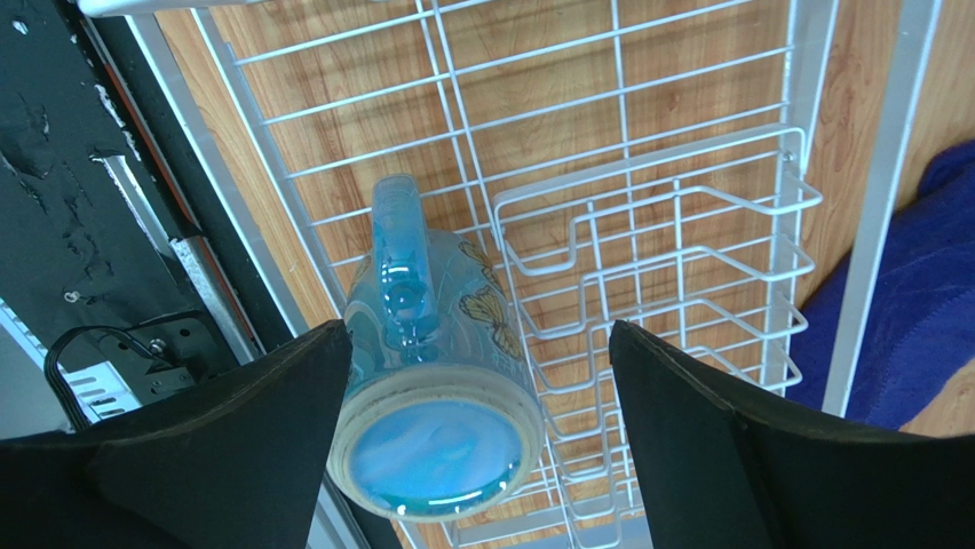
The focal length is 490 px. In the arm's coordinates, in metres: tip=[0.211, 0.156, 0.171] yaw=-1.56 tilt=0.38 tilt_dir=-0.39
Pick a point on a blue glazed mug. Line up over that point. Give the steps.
Blue glazed mug: pixel (429, 378)
Where the gripper would land: (439, 161)
Offset right in the image ≈ -0.016 m
Offset up in the image ≈ -0.024 m
Image right, in the arm's axes = (cos(yaw), sin(yaw)) = (cos(-1.56), sin(-1.56)) = (0.011, -1.000)
Image up, in the arm's axes = (-sin(yaw), cos(yaw)) = (1.000, 0.011)
Move = offset right × image right + offset up × image up = -0.016 × (0.011, -1.000) + (-0.024) × (1.000, 0.011) = (-0.024, 0.016) m
Target = tip + move = (0.211, 0.156) + (-0.024, 0.016) = (0.187, 0.172) m
Length of the move = √((-0.024)² + 0.016²) = 0.029 m
Lined up to begin with (within 0.02 m)? 0.029 ≥ 0.02, so no
